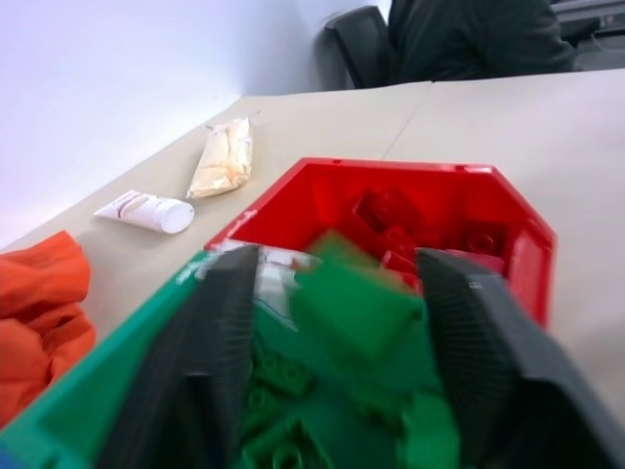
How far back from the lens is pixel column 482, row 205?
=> 0.241 meters
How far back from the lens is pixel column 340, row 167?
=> 0.286 meters
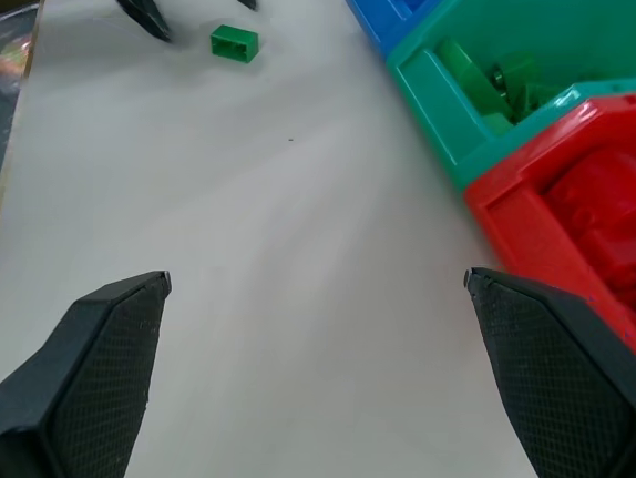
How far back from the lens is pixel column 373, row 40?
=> 0.313 meters
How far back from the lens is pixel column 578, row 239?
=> 0.196 meters
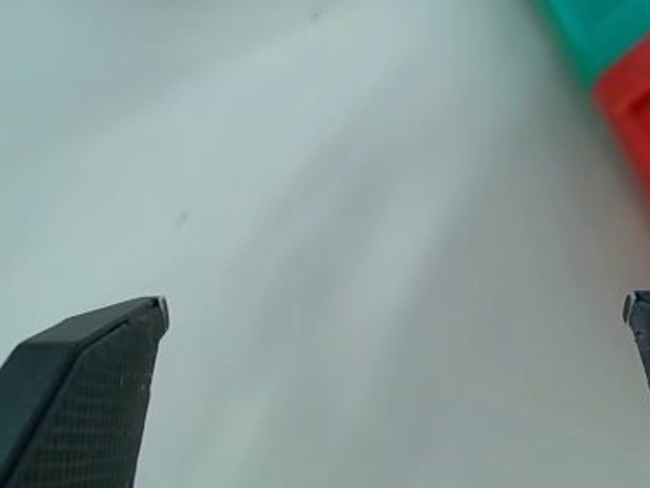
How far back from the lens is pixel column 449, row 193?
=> 0.215 meters
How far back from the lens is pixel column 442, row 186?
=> 0.217 meters
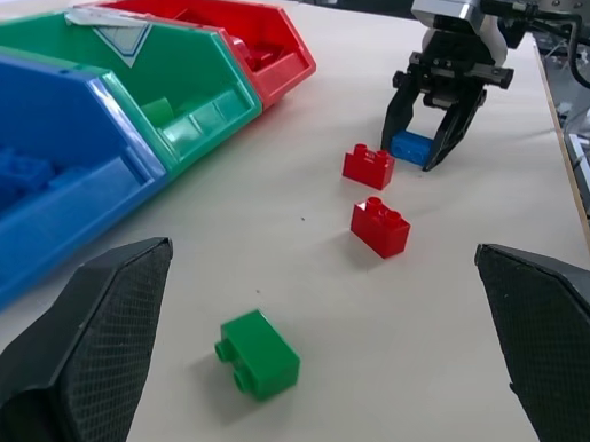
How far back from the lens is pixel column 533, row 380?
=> 0.078 meters
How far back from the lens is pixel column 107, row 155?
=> 0.240 meters
